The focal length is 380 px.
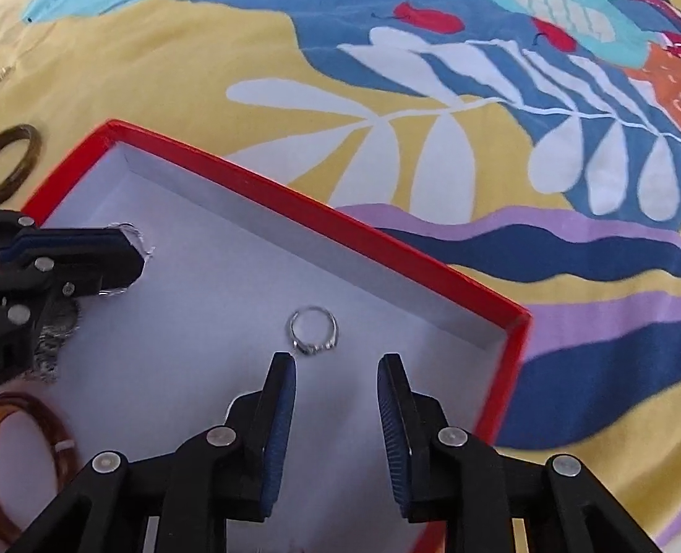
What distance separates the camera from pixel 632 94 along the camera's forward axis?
25.3cm

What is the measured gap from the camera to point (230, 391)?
5.38 inches

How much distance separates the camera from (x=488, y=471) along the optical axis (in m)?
0.068

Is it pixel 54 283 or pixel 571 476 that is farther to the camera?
pixel 54 283

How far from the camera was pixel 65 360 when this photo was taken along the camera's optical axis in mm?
134

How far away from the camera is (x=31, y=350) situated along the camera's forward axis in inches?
3.09

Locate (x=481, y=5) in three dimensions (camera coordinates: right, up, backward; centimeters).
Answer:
(14.2, 26.8, -29.0)

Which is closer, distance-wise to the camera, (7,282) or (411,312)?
(7,282)

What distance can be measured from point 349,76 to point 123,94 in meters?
0.151

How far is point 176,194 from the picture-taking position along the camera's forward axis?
170mm

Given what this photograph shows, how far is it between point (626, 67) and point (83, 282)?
497 mm

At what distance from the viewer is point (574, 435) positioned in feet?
0.426

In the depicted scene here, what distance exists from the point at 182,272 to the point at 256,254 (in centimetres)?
3.4

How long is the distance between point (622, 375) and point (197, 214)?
0.697ft

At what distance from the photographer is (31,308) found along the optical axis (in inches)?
3.30

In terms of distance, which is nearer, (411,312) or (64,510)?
(64,510)

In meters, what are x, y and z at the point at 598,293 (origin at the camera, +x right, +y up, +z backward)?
(0.129, -0.009, -0.160)
